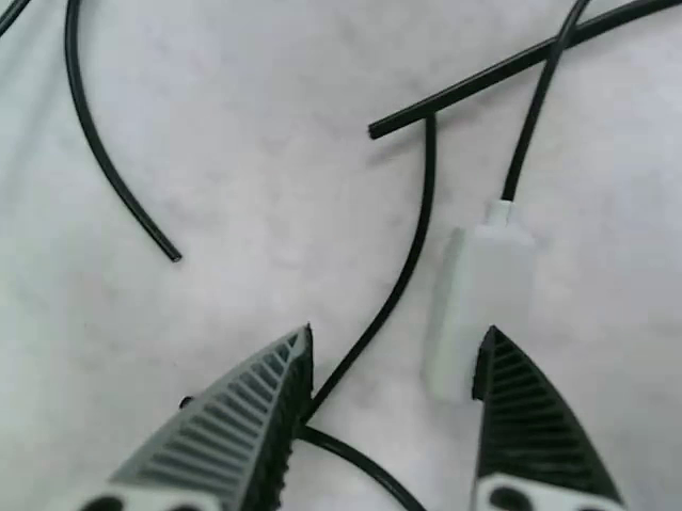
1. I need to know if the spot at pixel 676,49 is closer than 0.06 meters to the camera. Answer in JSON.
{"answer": false}
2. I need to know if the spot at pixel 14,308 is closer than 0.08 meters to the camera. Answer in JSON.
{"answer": false}
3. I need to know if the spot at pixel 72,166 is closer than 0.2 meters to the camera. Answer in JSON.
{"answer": true}
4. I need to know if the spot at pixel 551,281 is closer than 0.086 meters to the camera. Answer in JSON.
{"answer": false}
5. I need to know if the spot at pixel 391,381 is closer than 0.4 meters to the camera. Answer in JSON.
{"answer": true}
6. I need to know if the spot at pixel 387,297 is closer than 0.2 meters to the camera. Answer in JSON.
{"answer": true}
